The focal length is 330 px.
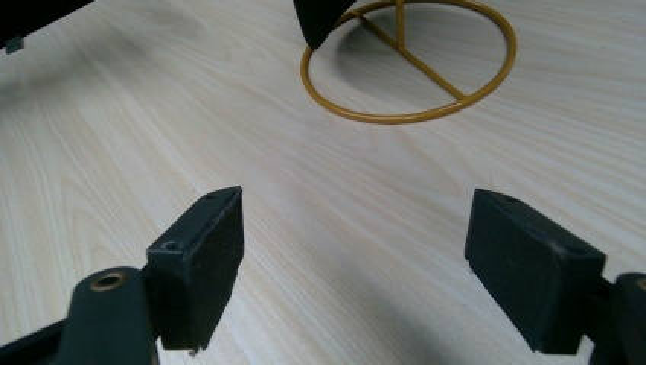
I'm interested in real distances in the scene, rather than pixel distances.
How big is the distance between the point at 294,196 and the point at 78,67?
34.0 centimetres

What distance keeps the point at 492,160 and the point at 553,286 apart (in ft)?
0.43

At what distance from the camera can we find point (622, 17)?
0.23 m

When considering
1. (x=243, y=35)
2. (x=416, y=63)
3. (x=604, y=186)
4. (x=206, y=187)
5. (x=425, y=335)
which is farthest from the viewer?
(x=243, y=35)

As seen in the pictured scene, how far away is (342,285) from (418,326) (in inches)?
1.52

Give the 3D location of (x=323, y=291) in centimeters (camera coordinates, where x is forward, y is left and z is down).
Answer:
(16.1, -0.1, 5.3)

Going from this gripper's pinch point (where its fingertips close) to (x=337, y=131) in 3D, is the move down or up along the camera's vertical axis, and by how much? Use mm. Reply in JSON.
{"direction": "up", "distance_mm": 40}

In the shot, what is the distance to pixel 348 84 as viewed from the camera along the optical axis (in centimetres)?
24.8

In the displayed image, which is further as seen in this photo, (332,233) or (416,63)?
(416,63)

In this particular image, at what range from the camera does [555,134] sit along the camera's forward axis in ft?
0.60

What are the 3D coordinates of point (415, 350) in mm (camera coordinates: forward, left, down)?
(138, -39, 70)

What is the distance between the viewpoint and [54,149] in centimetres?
28.5

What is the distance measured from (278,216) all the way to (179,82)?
19.0 cm

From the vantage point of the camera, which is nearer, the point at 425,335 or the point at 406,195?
the point at 425,335

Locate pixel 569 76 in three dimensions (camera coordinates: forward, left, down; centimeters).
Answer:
(20.5, -15.4, -6.6)

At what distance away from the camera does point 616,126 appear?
17.8 centimetres

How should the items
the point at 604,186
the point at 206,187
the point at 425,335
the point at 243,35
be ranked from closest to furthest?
the point at 425,335 → the point at 604,186 → the point at 206,187 → the point at 243,35

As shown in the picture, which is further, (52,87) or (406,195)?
(52,87)

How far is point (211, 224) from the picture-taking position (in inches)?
2.99

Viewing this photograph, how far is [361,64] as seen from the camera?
0.26 metres

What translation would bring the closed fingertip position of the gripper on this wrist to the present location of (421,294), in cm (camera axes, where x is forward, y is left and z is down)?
(3.8, -3.6, 4.5)

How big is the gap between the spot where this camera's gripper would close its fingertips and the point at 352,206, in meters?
0.07

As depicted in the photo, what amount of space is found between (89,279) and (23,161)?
306 millimetres

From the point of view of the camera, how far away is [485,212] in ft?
0.29

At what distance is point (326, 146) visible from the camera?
8.51 inches

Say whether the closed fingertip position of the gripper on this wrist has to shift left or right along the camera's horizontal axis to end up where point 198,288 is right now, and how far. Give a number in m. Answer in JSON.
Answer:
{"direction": "left", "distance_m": 0.034}

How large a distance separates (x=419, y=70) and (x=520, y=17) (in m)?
0.09
